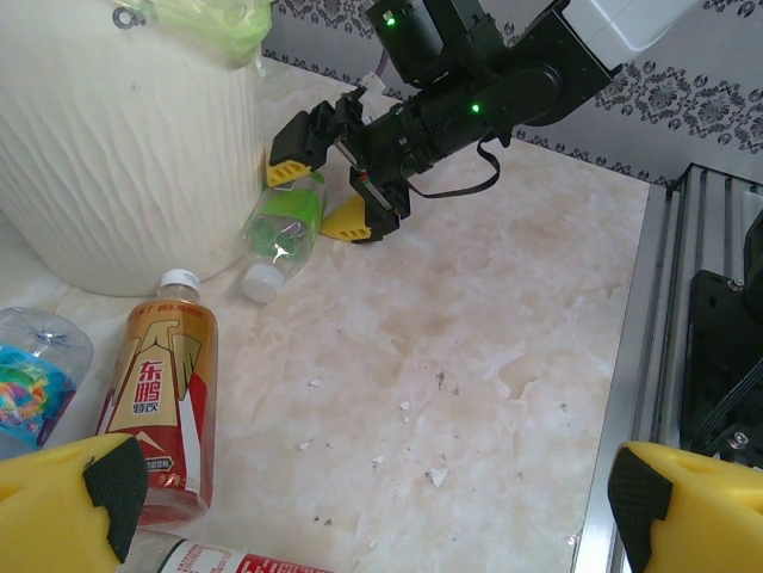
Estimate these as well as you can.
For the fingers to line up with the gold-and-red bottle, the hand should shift 13.1 cm left.
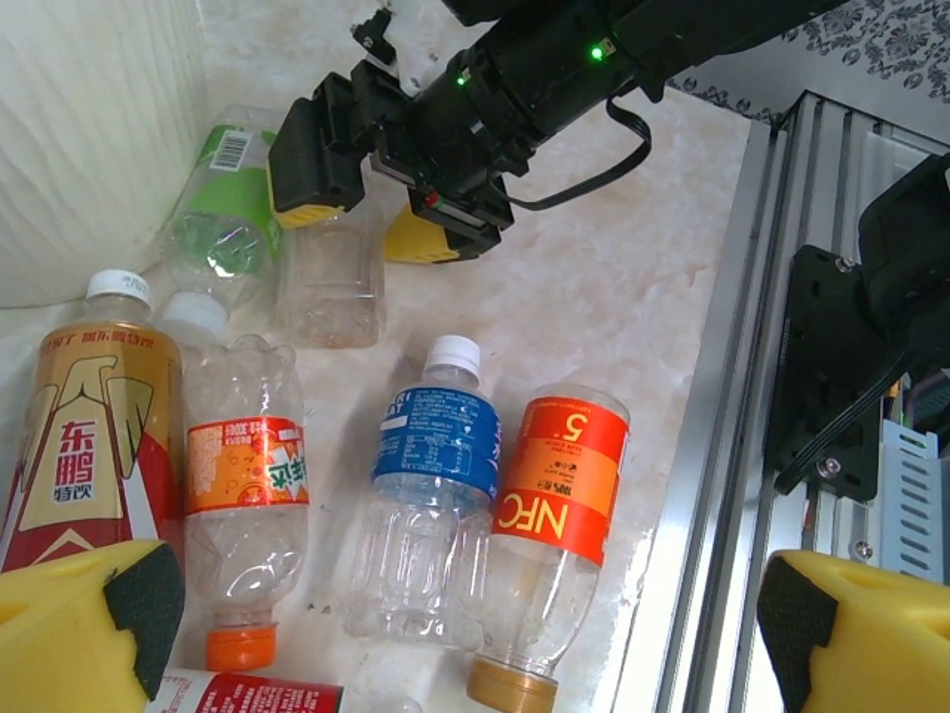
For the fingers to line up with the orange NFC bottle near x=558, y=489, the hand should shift 4.3 cm right.
